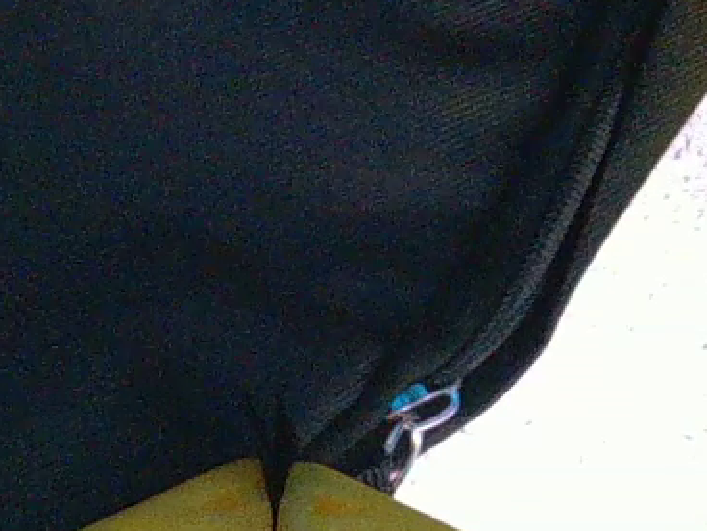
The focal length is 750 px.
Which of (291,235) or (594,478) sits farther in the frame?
(594,478)

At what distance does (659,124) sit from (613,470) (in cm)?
13.0

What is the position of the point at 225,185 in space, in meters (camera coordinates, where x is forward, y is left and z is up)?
(0.125, 0.022, 0.013)

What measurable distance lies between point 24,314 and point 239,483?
5.9 cm

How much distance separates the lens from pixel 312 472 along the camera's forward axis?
87 millimetres

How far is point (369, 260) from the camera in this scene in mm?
131

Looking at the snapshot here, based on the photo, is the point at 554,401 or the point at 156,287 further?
the point at 554,401

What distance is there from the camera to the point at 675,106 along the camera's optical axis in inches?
5.35

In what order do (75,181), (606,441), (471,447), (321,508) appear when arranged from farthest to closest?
1. (606,441)
2. (471,447)
3. (75,181)
4. (321,508)

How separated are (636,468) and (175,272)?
0.170 m

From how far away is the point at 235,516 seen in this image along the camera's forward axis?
0.076 meters

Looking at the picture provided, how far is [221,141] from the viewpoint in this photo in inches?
4.84

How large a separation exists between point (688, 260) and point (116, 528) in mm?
188

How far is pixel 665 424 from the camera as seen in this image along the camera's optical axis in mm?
237

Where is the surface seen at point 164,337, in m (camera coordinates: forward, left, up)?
(0.127, 0.033, -0.012)

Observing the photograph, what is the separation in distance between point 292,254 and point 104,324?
34mm

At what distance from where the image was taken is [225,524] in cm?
7.4

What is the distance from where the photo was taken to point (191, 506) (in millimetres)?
77

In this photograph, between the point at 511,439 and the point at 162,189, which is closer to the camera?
the point at 162,189

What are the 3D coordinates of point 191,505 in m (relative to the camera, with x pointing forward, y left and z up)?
(0.078, 0.017, -0.025)

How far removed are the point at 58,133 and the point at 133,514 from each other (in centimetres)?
6.7

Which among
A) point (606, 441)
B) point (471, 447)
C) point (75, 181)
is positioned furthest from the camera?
point (606, 441)

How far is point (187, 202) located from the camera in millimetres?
125
